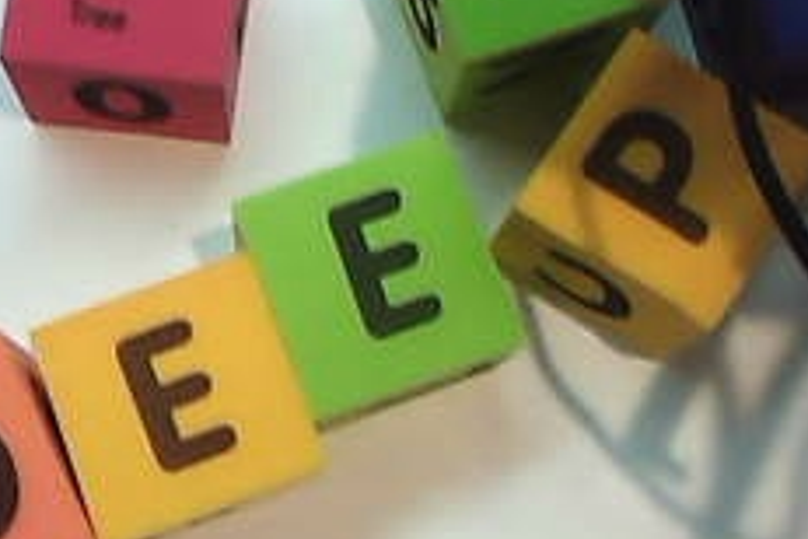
Suppose someone rolled the yellow cube at (180, 397) directly at the lime green block at (390, 295). Would it head toward the left or right of the photo?
right
Would it be false to say the lime green block at (390, 295) is to the right of the yellow cube at (180, 397) from the camera's view?
no
